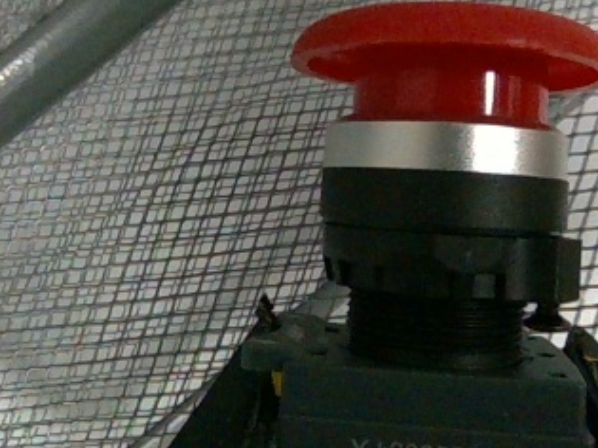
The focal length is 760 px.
If I'm looking through this camera, how far away is the spot at pixel (467, 141)? Tell me briefly.
7.6 cm or so.
I need the actual distance from the spot at pixel (467, 141) to the spot at pixel (74, 19), not the on-screen one. Answer in a sentence.
It comes to 5.2 cm.
Estimate the distance between the camera and the button at (456, 59). Tell me briefly.
Estimated at 7.6 cm.
Depth reading at the spot at pixel (494, 338)? Answer in a sentence.
I'd estimate 8.0 cm.
What is the distance between the camera and the spot at pixel (534, 74)? Tell me briefly.
Somewhere near 7.9 cm.
What's the distance from my viewpoint to the spot at pixel (488, 331)? Answer in a sentence.
It's about 7.9 cm away.
